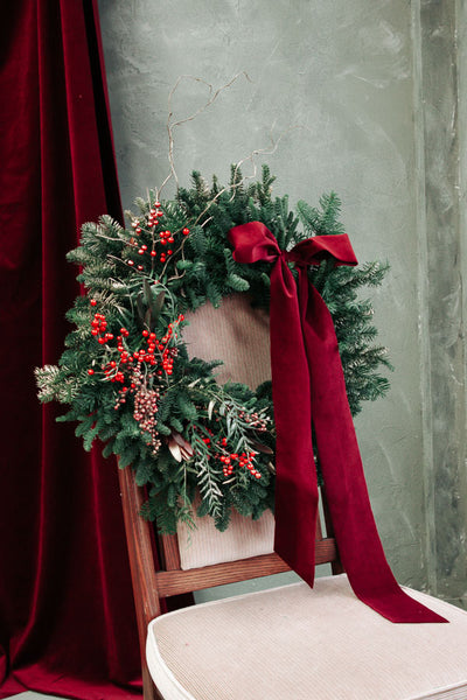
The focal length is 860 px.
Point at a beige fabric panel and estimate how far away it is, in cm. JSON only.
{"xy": [250, 369], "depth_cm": 137.9}
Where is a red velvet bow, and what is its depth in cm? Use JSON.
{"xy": [330, 425], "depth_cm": 130.2}
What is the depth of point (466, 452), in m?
1.932
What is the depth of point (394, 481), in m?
1.963
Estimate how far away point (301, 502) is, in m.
1.239
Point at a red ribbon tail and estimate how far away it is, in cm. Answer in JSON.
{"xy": [350, 476], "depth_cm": 131.0}
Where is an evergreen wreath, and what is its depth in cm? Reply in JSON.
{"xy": [155, 362], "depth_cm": 122.1}
